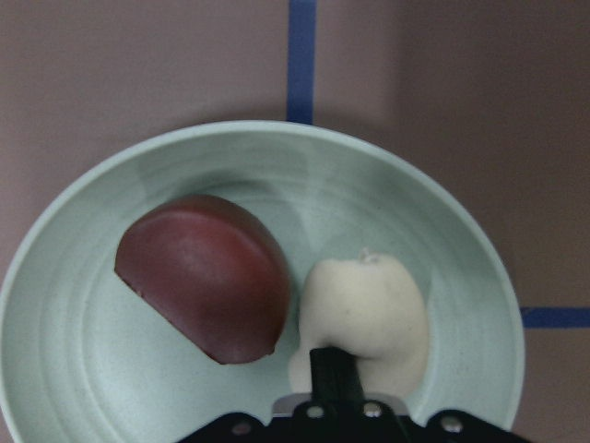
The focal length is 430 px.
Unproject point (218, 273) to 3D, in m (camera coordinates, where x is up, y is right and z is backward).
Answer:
(-0.017, -0.025, -0.135)

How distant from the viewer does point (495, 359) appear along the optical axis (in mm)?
167

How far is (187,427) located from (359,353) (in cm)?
9.3

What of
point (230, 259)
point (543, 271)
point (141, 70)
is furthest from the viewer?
point (543, 271)

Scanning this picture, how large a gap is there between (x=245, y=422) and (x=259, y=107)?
10.7cm

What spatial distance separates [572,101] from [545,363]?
0.371 ft

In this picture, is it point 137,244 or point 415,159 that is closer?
point 137,244

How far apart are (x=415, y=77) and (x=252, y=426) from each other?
5.08 inches

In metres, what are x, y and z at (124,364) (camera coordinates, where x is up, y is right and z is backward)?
(-0.061, -0.075, -0.183)

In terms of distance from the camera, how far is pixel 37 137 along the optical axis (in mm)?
161

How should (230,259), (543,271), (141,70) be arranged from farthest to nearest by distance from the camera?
(543,271) → (141,70) → (230,259)

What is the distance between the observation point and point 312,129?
0.137 meters

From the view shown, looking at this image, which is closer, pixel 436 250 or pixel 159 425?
pixel 436 250

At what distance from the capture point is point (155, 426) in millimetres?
191

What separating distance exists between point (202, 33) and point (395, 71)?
0.235ft

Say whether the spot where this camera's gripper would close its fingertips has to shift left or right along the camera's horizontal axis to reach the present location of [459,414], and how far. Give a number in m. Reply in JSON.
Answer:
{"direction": "right", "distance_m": 0.029}

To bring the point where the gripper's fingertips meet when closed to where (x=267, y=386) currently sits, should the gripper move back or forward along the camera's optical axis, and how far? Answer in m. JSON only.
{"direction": "forward", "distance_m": 0.028}

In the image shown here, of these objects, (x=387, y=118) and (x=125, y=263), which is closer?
(x=125, y=263)

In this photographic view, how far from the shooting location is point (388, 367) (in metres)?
0.162

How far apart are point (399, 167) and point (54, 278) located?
0.132 m

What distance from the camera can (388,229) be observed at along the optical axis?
0.166 m

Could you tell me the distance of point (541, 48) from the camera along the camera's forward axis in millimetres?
156

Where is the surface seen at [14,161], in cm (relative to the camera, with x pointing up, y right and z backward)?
(2.3, -11.0, -16.4)

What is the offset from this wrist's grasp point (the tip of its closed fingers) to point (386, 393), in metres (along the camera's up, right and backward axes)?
(-0.008, 0.022, -0.005)

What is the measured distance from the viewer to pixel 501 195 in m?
0.170

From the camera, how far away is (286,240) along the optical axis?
0.171 meters

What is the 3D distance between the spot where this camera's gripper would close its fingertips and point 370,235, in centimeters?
5.6
